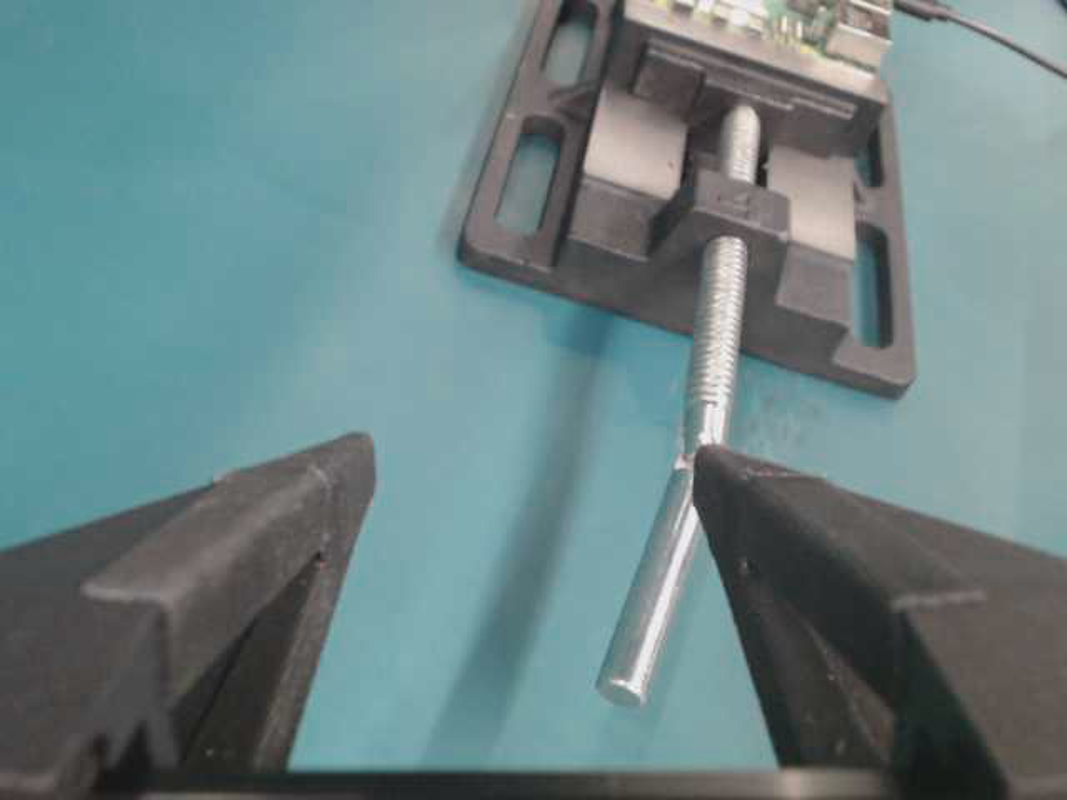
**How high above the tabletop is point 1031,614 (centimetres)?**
about 19.5 centimeters

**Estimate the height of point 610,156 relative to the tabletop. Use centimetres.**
about 2.7 centimeters

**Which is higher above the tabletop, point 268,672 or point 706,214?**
point 268,672

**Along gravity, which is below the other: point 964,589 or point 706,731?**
point 706,731

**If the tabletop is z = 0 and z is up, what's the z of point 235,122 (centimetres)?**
about 0.0 centimeters

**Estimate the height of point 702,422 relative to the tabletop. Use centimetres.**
about 4.2 centimeters

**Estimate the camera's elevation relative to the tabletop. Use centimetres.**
about 25.0 centimeters

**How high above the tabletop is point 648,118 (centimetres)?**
about 2.7 centimeters

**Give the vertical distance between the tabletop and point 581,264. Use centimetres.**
about 1.7 centimeters

